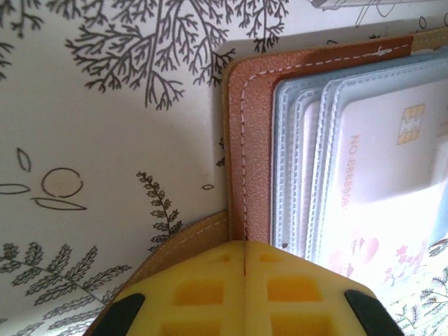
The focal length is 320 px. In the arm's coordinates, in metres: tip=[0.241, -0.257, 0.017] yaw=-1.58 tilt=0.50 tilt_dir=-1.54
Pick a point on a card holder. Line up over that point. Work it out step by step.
Card holder: pixel (256, 147)
Spot straight below the gripper: (236, 245)
Gap right in the image ≈ 0.004 m
Gap up in the image ≈ 0.034 m
Image right, in the arm's axes = (cos(yaw), sin(yaw)) = (cos(-1.58), sin(-1.58)) = (-0.009, -1.000)
Image up, in the arm's axes = (-sin(yaw), cos(yaw)) = (1.000, -0.009)
Move = gap right · image right + gap up · image up = 0.004 · (-0.009, -1.000) + 0.034 · (1.000, -0.009) = (0.034, -0.004) m
New position = tip + move = (0.241, -0.257) + (0.034, -0.004) = (0.275, -0.261) m
Length of the move = √(0.034² + (-0.004)²) = 0.034 m
Already lined up (within 0.02 m)? 0.034 ≥ 0.02, so no
